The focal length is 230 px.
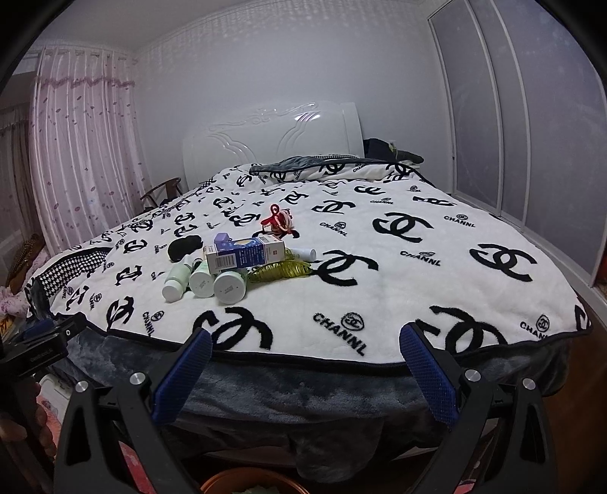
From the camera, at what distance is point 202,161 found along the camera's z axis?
2.04 metres

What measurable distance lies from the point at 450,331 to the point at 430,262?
0.12m

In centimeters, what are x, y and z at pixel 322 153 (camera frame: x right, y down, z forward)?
(15.2, -100.0, 194.6)

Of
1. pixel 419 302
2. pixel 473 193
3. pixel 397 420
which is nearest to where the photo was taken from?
pixel 397 420

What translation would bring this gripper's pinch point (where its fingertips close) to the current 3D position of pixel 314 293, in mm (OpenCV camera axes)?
(10, 1, 168)

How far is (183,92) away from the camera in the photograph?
1.71 metres

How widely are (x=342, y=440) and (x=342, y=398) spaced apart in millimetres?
82

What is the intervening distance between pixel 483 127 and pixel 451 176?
0.81 meters

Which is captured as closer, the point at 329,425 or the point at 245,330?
the point at 329,425

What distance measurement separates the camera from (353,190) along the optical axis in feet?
2.27

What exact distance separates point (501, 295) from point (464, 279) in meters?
0.06

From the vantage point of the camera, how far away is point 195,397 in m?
0.21

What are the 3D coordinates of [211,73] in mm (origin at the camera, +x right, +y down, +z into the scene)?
(-972, -1948, 1643)

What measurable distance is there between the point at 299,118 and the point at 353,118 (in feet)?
1.62

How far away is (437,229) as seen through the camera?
38.5cm

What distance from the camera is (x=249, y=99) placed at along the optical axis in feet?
5.96

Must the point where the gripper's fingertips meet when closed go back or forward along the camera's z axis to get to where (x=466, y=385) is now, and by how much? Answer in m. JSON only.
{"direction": "back", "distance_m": 0.071}

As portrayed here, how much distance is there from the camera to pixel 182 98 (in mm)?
1743

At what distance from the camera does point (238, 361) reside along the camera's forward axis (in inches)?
8.96

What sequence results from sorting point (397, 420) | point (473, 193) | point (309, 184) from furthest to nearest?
point (473, 193) → point (309, 184) → point (397, 420)

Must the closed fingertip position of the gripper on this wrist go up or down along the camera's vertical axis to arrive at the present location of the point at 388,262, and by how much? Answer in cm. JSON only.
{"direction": "up", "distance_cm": 3.9}

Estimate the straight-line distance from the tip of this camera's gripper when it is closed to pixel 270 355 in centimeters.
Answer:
11.6

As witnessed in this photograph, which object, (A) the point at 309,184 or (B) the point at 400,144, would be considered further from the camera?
(B) the point at 400,144

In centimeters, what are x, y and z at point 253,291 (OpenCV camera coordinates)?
(-7.7, 4.0, 33.5)

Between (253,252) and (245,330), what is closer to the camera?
(245,330)

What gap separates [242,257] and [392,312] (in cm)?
21.1

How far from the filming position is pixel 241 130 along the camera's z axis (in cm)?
192.2
